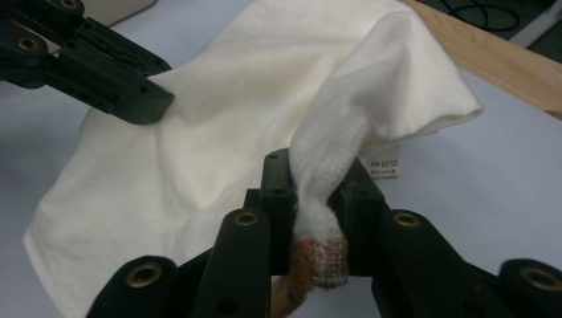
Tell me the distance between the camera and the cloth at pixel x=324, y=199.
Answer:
8.6 centimeters
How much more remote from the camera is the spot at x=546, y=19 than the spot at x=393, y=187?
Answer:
96.9 centimeters
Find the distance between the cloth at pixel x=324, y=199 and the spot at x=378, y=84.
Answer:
4.6 centimeters
